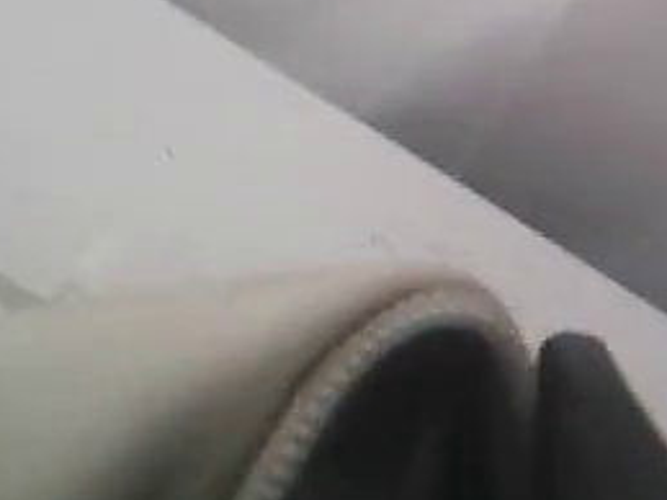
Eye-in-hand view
Which of point (609, 235) and point (168, 194) is the camera farther from? Use a full sentence.
=> In this photo, of point (609, 235) and point (168, 194), the more distant one is point (609, 235).
Find the depth of point (665, 292). No need to be exact. Use a full sentence.
=> The distance between the lens and point (665, 292) is 56 cm.
What distance is point (477, 168) from the camera at? No need to be exact. Use a full sentence.
=> From where the picture was taken, point (477, 168) is about 55 cm away.
Is point (119, 253) located more distant from the camera compared to point (227, 14)?
=> no
